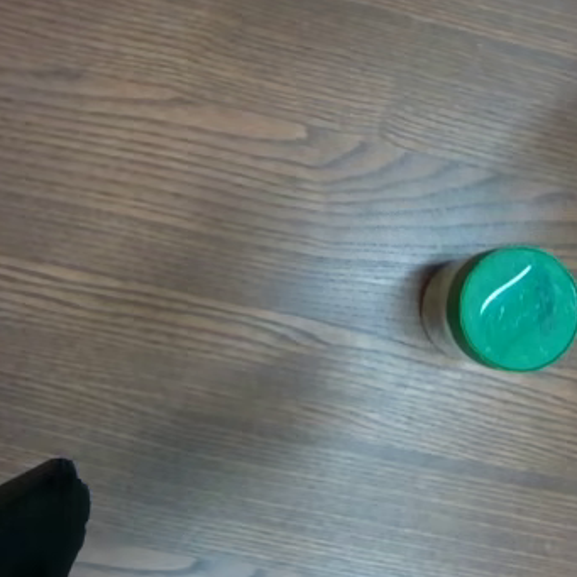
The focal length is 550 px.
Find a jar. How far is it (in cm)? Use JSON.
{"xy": [503, 295], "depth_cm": 28.0}
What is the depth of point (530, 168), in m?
0.372
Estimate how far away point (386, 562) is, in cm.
35.6
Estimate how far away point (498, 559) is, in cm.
36.4
